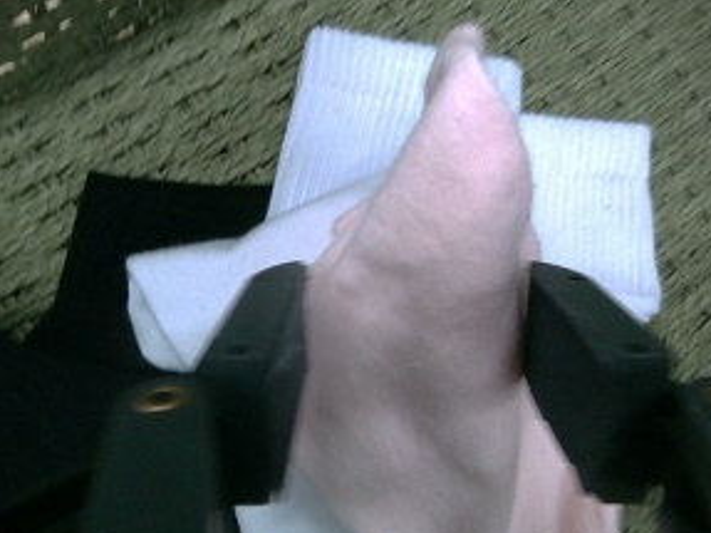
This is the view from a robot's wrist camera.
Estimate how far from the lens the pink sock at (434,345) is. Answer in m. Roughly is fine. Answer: 0.08
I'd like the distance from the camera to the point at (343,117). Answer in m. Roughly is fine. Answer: 0.17
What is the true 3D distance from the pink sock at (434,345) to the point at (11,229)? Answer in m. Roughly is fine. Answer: 0.14
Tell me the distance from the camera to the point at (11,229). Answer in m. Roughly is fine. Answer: 0.16
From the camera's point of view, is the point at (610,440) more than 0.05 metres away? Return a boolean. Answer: true
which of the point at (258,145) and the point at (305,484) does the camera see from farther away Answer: point at (258,145)
